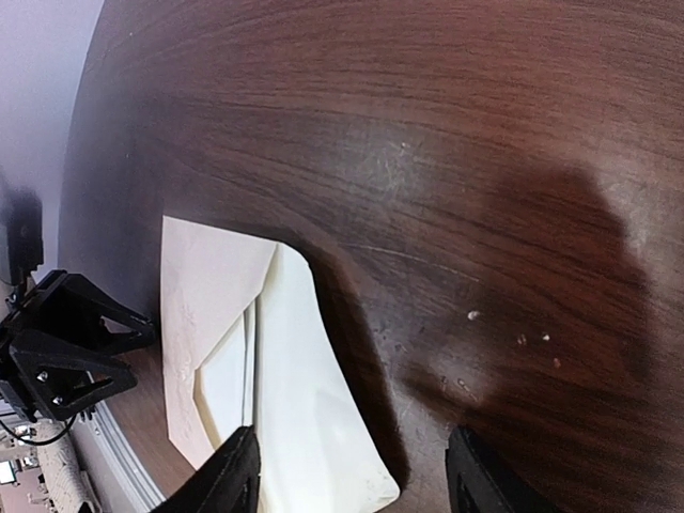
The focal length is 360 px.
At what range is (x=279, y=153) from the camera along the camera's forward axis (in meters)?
0.143

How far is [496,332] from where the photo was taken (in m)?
0.094

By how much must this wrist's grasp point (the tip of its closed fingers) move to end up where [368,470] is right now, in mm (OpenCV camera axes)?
(6, 27, 27)

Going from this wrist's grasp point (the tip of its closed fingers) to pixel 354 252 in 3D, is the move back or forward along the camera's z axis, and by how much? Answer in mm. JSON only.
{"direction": "forward", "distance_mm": 30}

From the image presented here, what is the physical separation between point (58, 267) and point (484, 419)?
0.689 m

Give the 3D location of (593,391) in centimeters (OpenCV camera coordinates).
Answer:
(6.6, 3.7, 7.7)

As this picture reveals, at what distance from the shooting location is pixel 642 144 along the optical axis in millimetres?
68

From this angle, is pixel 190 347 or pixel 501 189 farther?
pixel 190 347

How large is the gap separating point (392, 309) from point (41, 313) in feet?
0.726

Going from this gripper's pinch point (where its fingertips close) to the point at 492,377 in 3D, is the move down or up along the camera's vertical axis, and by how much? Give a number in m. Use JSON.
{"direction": "up", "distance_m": 0.019}

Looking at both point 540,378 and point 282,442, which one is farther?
point 282,442

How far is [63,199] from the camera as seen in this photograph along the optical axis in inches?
17.96

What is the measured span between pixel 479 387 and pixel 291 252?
83 millimetres

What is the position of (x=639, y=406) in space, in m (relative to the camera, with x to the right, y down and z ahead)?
(0.078, 0.040, 0.068)

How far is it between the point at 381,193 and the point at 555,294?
0.201ft

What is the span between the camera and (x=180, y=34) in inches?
8.07

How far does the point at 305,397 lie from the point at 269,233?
6.8 centimetres

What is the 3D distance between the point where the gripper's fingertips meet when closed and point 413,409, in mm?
27

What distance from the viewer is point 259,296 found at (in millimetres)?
149

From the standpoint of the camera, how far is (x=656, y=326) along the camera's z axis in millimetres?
67

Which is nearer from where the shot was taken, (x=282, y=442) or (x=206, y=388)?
(x=282, y=442)

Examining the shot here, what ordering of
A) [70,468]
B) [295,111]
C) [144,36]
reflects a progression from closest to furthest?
[295,111] → [144,36] → [70,468]

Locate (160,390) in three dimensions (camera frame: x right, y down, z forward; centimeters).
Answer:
(-13.4, 9.8, 22.6)

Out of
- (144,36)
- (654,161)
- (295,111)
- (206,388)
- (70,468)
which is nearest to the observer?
(654,161)

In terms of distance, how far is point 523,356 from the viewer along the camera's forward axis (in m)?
0.089

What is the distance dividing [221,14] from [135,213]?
154mm

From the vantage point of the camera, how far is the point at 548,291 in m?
0.085
